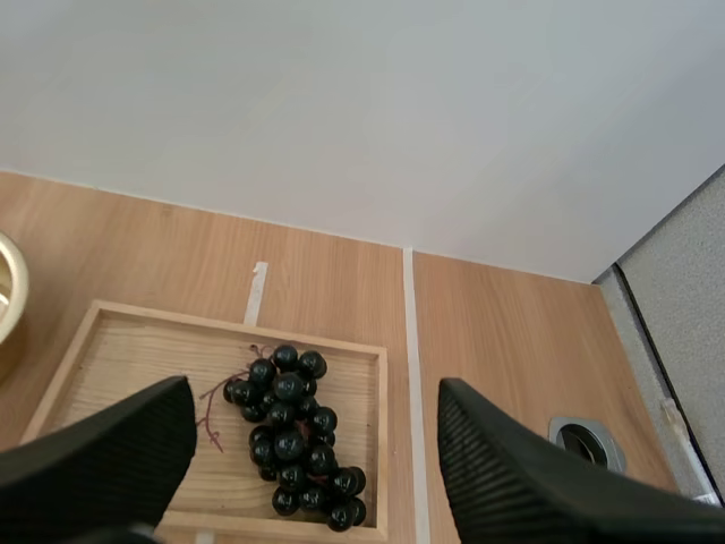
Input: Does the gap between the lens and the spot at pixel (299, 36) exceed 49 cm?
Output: no
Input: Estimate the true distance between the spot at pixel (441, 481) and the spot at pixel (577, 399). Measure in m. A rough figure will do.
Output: Best guess: 0.19 m.
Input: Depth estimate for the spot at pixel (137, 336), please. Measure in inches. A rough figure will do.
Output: Its depth is about 15 in.
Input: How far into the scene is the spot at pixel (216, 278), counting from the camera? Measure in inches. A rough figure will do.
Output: 17 in from the camera.
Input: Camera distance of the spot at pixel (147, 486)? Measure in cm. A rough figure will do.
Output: Looks like 9 cm.
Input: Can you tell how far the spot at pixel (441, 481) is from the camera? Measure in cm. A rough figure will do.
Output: About 38 cm from the camera.
